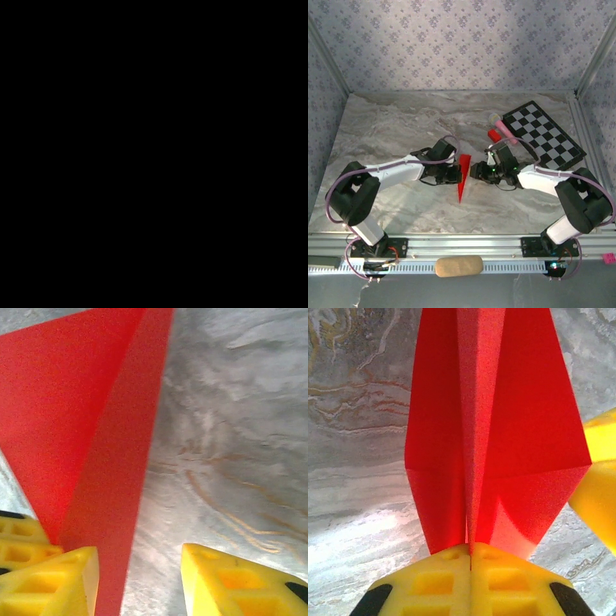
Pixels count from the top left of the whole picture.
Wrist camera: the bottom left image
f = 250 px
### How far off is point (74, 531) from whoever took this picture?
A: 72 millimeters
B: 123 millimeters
B

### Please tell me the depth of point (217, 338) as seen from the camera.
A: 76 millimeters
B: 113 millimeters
B

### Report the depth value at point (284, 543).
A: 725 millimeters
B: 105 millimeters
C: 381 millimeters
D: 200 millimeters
B

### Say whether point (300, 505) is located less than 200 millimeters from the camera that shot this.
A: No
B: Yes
B

